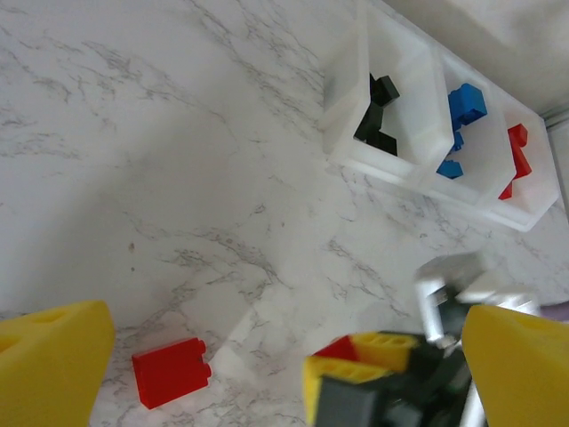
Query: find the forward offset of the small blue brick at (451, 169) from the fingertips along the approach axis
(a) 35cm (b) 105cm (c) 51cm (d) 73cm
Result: (a) 35cm
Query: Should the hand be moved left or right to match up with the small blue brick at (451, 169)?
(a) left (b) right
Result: (b) right
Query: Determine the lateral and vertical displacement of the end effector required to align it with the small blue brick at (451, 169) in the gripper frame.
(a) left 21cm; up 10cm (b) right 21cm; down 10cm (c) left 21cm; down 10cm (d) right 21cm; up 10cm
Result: (b) right 21cm; down 10cm
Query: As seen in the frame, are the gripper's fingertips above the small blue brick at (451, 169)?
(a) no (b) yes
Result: (a) no
